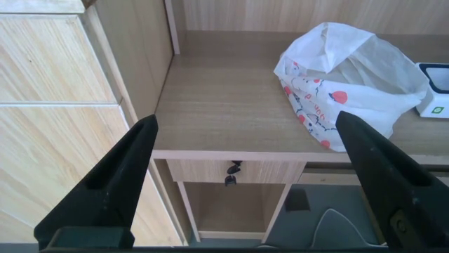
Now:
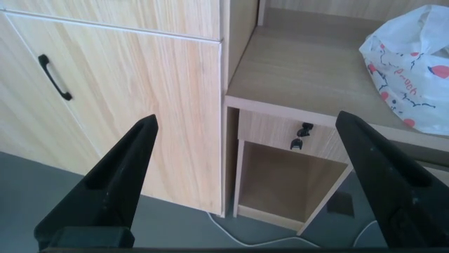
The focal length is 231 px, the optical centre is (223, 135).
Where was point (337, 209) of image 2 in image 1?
[294, 207]
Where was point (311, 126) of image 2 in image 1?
[240, 162]
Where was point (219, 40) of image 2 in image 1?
[116, 102]
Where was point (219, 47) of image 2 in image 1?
[120, 109]
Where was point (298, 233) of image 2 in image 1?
[263, 241]
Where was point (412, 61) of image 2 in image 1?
[316, 88]
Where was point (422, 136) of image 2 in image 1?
[339, 155]
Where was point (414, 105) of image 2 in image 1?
[325, 129]
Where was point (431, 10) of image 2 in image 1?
[328, 27]
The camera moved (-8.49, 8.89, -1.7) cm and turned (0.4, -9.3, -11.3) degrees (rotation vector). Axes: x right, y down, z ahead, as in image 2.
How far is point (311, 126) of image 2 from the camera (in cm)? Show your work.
Match in image 1: (240, 162)
Lens distortion: small
Corrected for the turn = (240, 162) rotated by (-0.4, 9.3, 11.3) degrees = (272, 171)
Parallax in y = 171 − 126 = 45 px
Pixels from centre = 171 − 135 = 36 px
Depth = (focal length × move down − pixels from centre × move ahead) ÷ parallax = (231 × 8.89 − 36 × (-1.7)) ÷ 45 = (2053.59 − (-61.2)) ÷ 45 = 2114.79 ÷ 45 = 47.0 cm
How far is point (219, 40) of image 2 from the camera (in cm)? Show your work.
Match in image 1: (116, 102)
Lens distortion: small
Corrected for the turn = (116, 102) rotated by (-0.4, 9.3, 11.3) degrees = (166, 90)
Parallax in x = 166 − 219 = -53 px
Pixels from centre = 166 − 223 = -57 px
Depth = (focal length × move right − pixels from centre × move ahead) ÷ parallax = (231 × (-8.49) − (-57) × (-1.7)) ÷ (-53) = (-1961.19 − 96.9) ÷ (-53) = -2058.09 ÷ (-53) = 38.8 cm
